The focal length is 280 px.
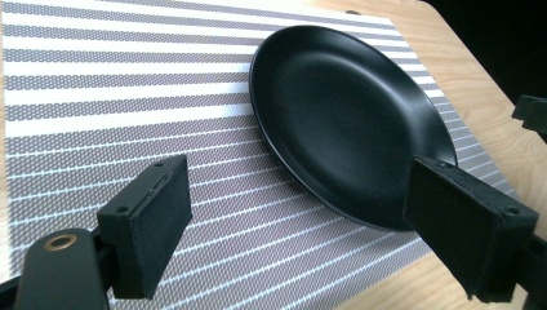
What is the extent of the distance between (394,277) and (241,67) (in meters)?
0.21

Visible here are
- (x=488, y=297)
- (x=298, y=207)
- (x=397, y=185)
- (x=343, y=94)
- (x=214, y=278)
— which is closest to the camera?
(x=488, y=297)

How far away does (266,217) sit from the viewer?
0.631ft

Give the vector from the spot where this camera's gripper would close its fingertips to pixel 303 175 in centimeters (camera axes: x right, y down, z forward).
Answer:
(1.2, 0.7, 9.0)

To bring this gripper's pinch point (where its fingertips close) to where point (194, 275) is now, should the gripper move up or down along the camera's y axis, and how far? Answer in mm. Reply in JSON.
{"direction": "down", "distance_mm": 61}

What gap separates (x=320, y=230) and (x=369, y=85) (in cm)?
17.7

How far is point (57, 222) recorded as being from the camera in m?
0.14

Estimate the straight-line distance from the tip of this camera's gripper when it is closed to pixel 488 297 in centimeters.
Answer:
6.8

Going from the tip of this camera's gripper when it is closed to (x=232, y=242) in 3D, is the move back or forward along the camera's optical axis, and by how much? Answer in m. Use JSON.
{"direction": "forward", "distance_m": 0.062}

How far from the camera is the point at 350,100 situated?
281 millimetres

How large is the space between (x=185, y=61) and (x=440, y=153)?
25.2cm

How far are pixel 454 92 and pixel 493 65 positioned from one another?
0.82 m

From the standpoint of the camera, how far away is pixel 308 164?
0.22 metres

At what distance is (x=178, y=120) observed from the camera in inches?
7.94

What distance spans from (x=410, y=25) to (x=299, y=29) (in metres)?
0.28

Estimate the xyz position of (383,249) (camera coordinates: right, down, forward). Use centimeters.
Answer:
(8.6, 7.4, 21.8)

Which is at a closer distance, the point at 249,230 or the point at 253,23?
the point at 249,230

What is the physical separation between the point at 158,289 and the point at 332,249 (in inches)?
4.56

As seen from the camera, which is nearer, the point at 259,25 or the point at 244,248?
the point at 244,248

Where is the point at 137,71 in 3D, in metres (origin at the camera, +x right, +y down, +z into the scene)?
(-0.101, -0.062, 0.207)

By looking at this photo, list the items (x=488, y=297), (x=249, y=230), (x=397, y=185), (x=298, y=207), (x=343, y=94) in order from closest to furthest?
(x=488, y=297), (x=249, y=230), (x=298, y=207), (x=397, y=185), (x=343, y=94)

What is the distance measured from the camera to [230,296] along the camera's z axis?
161 mm

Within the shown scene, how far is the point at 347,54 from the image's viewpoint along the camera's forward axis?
0.30 meters

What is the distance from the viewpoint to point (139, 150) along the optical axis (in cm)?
18.0

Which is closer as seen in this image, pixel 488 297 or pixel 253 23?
pixel 488 297

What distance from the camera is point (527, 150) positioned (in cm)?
39.5

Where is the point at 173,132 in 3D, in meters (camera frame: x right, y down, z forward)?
(-0.070, -0.016, 0.195)
